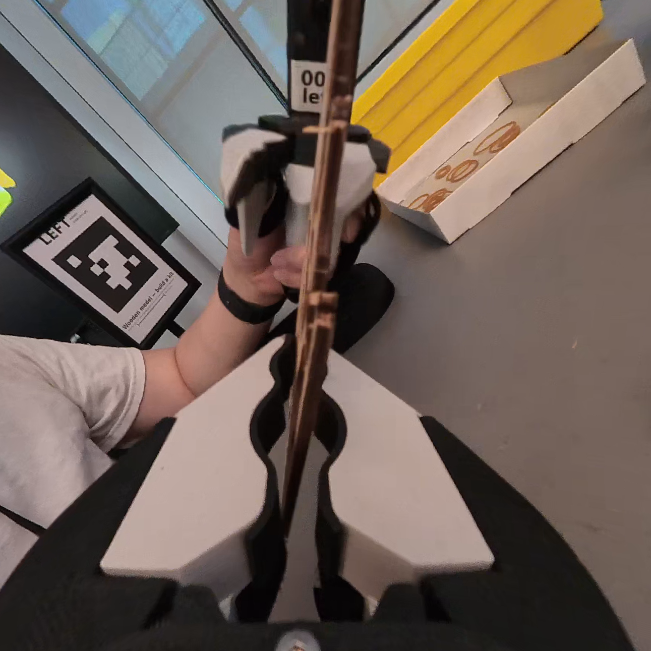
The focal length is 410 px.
[INFO] pixel (235,87) camera depth: 8.7 ft
[INFO] depth of pixel (204,213): 9.2 ft
[INFO] sensor-to-pixel (195,66) distance: 8.5 ft
[INFO] pixel (204,213) → pixel (195,66) length: 2.7 ft
[INFO] viewer distance to pixel (502,315): 0.8 ft
[INFO] pixel (178,440)-pixel (475,221) closer to camera: pixel (178,440)
[INFO] straight-line distance pixel (475,221) to pixel (502,315): 0.4 ft
[INFO] pixel (235,87) ↔ pixel (178,440) distance: 9.8 ft
